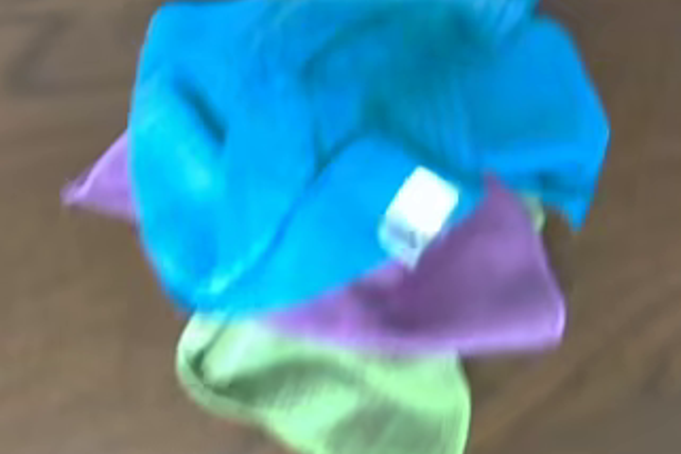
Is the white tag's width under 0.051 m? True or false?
true
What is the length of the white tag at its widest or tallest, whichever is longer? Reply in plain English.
Somewhere around 0.038 m.
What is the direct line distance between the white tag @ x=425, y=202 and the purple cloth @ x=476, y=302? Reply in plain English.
Just about 0.052 m.
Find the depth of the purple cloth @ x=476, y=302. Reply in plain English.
It's about 0.307 m away.
